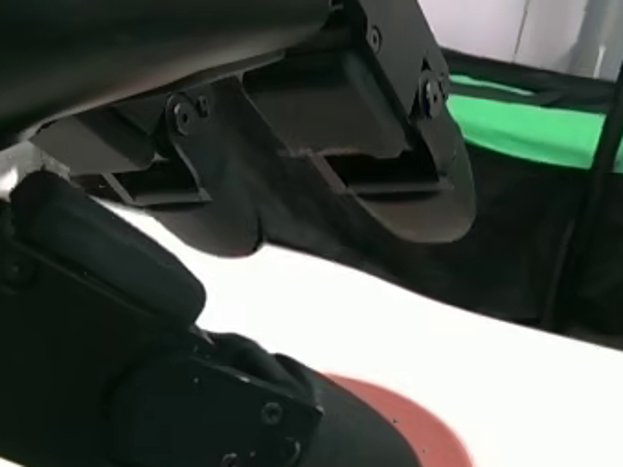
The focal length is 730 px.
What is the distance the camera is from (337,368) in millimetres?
454

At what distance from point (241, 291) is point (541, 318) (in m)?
0.45

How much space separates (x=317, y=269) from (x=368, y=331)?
0.10 metres

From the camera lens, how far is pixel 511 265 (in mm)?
847

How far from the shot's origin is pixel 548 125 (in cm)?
86.4

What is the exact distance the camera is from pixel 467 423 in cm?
42.5

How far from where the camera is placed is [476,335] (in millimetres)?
544

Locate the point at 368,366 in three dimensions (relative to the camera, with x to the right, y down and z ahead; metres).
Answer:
(0.037, 0.085, 0.468)

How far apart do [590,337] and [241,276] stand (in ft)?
1.57

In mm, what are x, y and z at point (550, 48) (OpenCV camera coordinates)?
(620, -480, 1853)

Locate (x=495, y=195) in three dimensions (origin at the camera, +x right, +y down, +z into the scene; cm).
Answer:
(21.3, -4.4, 83.5)

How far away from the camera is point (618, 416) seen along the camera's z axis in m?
0.46

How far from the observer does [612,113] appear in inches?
31.13

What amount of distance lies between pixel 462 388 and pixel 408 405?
0.17m

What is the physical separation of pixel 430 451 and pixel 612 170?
607 millimetres

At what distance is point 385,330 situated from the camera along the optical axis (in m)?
0.52

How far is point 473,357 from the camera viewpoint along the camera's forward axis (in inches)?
19.91
